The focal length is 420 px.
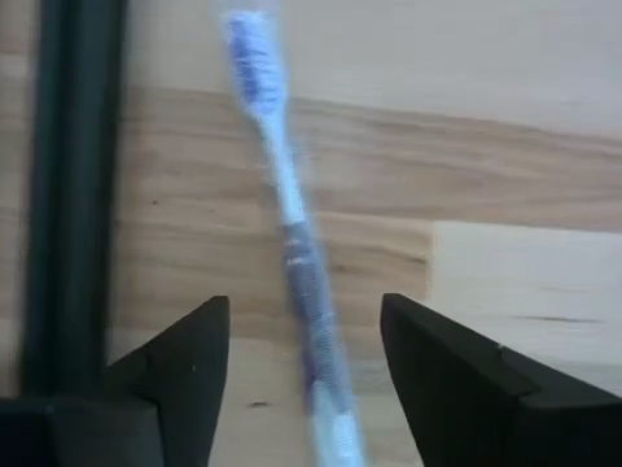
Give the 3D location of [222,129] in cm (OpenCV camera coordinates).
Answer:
(-3.0, -3.5, 13.7)

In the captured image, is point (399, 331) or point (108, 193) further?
point (108, 193)

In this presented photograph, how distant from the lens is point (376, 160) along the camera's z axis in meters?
0.144

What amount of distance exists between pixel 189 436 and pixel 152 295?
7.6cm

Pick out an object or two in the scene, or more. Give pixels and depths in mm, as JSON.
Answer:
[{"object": "thin white-and-blue toothbrush", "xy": [289, 234], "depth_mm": 139}]

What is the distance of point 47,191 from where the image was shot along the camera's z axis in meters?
0.120

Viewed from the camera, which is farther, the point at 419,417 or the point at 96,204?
the point at 96,204

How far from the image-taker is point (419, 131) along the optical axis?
0.477 ft

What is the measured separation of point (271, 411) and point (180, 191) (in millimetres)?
80

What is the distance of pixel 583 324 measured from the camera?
151 mm

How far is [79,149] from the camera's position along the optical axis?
12.1cm

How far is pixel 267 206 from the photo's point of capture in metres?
0.139

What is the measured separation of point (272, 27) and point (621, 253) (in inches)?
5.56

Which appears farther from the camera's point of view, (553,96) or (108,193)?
(553,96)

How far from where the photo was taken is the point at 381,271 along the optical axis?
144 millimetres

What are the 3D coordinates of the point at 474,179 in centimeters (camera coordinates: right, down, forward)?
(5.5, -1.8, 14.7)

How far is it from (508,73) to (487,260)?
0.209 ft

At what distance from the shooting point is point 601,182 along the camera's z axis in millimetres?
152
